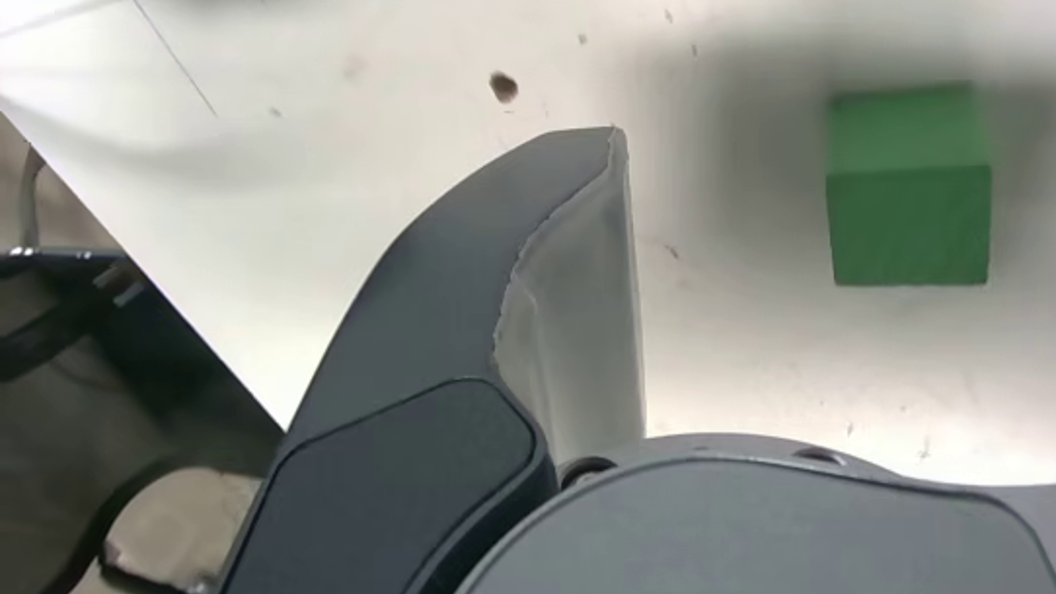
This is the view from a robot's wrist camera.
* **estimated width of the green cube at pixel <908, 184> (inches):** 1.4
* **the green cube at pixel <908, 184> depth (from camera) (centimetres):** 18.0
